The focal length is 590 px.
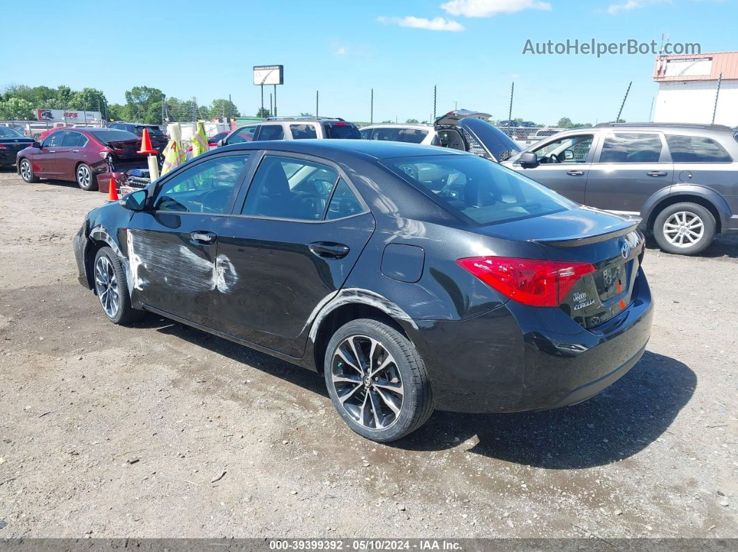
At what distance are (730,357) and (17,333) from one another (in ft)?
19.1

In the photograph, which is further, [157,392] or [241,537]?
[157,392]

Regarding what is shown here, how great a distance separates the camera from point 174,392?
396 cm

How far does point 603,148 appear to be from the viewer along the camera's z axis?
8879 millimetres

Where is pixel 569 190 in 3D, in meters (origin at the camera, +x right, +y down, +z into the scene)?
(3.09, -1.31, 9.09)

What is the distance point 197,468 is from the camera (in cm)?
310

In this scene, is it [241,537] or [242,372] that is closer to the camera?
[241,537]

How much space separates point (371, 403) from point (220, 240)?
4.98 ft

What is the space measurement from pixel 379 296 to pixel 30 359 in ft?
9.82

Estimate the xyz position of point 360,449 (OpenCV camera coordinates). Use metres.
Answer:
(-0.05, 0.97, 3.32)

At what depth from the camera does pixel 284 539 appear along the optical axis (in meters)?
2.60

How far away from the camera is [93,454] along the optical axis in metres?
3.23

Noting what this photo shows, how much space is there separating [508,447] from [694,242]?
6448mm

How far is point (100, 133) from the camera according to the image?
15042mm

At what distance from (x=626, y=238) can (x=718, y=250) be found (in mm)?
6658

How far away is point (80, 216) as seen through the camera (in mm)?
11117

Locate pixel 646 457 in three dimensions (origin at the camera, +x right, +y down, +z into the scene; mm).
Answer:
(1522, 995, 3234)

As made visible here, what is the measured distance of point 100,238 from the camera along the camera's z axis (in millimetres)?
5081

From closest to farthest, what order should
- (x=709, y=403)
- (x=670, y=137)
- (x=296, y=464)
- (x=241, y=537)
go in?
(x=241, y=537) < (x=296, y=464) < (x=709, y=403) < (x=670, y=137)

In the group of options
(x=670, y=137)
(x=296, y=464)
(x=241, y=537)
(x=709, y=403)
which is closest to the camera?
(x=241, y=537)

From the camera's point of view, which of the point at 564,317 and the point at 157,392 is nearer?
the point at 564,317

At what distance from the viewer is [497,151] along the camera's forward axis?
11.3 metres

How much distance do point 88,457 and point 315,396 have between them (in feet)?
4.56
